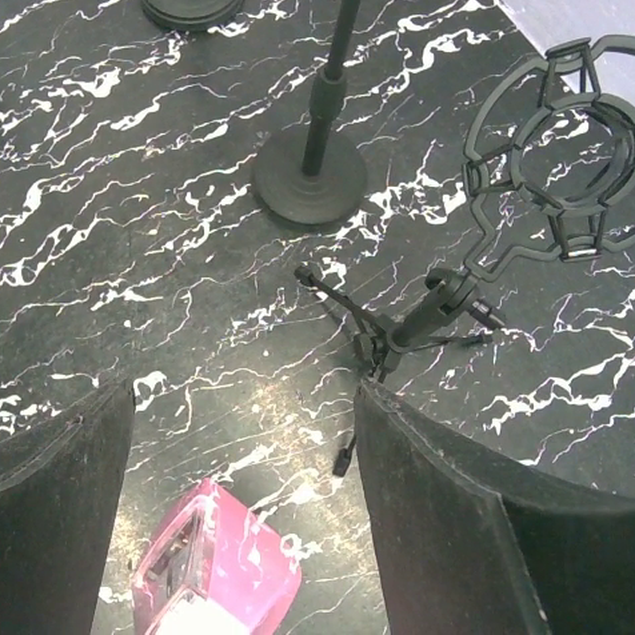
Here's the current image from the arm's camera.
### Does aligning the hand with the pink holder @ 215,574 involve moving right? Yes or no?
no

